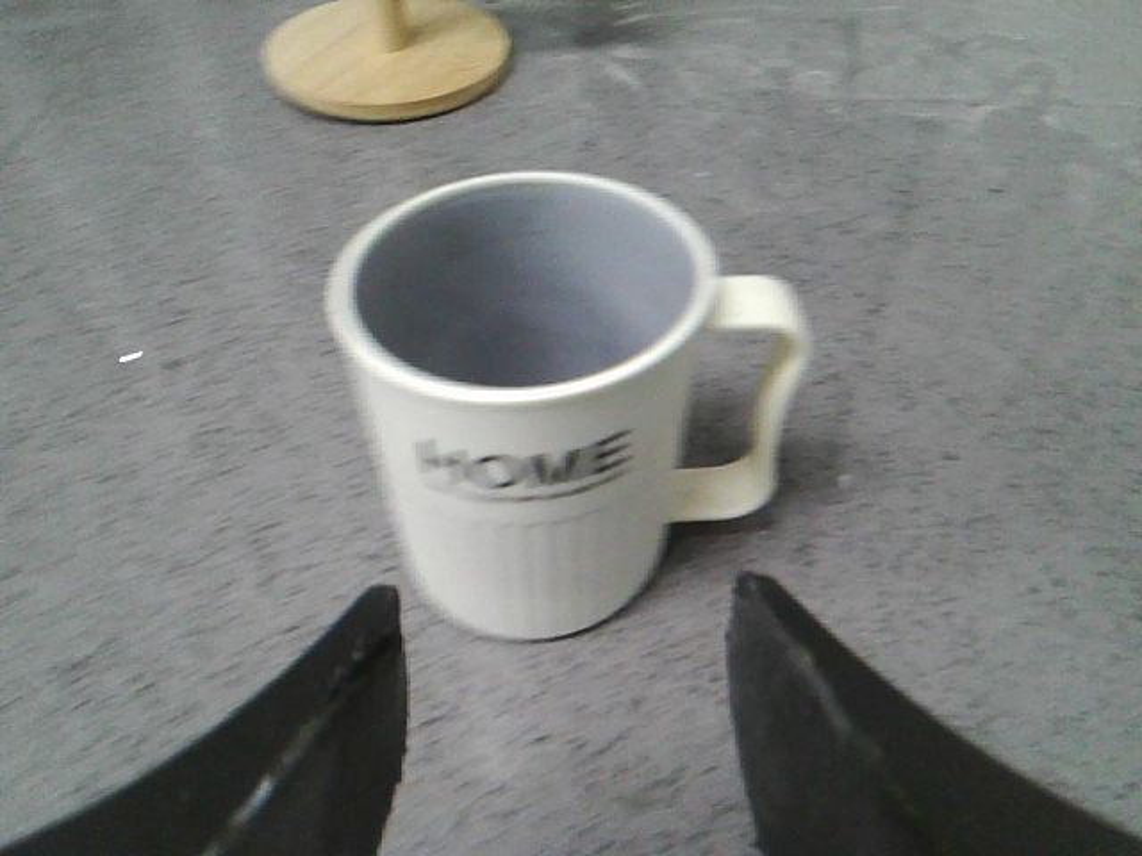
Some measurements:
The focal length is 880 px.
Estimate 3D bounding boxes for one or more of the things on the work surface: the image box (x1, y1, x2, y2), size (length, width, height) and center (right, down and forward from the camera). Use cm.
- white mug: [327, 171, 810, 640], [9.6, 7.8, 9.6], [-0.5, -0.4, 23.0] cm

